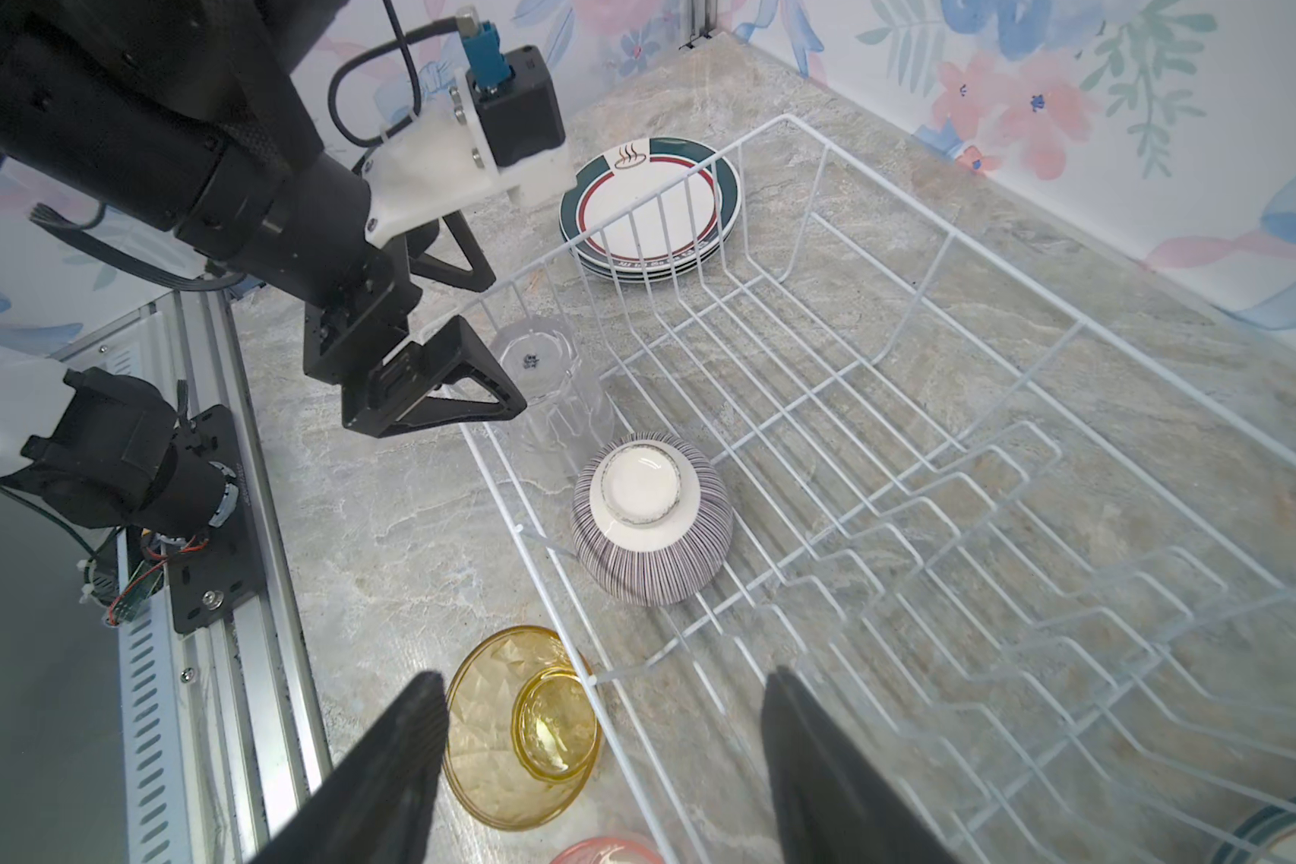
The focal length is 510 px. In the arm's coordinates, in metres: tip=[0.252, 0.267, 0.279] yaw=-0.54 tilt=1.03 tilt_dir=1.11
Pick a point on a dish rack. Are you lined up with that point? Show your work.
Dish rack: at (1045, 568)
Going straight down, the gripper lands at: (659, 731)
Offset right in the picture ≈ 0.254 m
Offset up in the picture ≈ 0.081 m
Picture right, in the arm's axes = (cos(yaw), sin(yaw)) = (cos(-0.54), sin(-0.54)) = (0.858, -0.514)
Picture up, in the arm's axes = (-sin(yaw), cos(yaw)) = (0.514, 0.858)
Move = offset right · picture right + offset up · picture up = 0.254 · (0.858, -0.514) + 0.081 · (0.514, 0.858) = (0.260, -0.061) m
Target = tip + move = (0.252, 0.267) + (0.260, -0.061) = (0.512, 0.206) m
Distance to move = √(0.260² + (-0.061)²) = 0.267 m
Lined up (within 0.02 m)? 0.267 ≥ 0.02, so no
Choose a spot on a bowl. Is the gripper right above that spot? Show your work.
Bowl: at (650, 498)
Going straight down, the gripper lands at: (659, 731)
Offset right in the picture ≈ 0.006 m
Offset up in the picture ≈ 0.111 m
Picture right, in the arm's axes = (cos(yaw), sin(yaw)) = (cos(-0.54), sin(-0.54)) = (0.858, -0.514)
Picture up, in the arm's axes = (-sin(yaw), cos(yaw)) = (0.514, 0.858)
Move = offset right · picture right + offset up · picture up = 0.006 · (0.858, -0.514) + 0.111 · (0.514, 0.858) = (0.062, 0.092) m
Target = tip + move = (0.252, 0.267) + (0.062, 0.092) = (0.314, 0.359) m
Distance to move = √(0.062² + 0.092²) = 0.111 m
Lined up (within 0.02 m)? 0.111 ≥ 0.02, so no
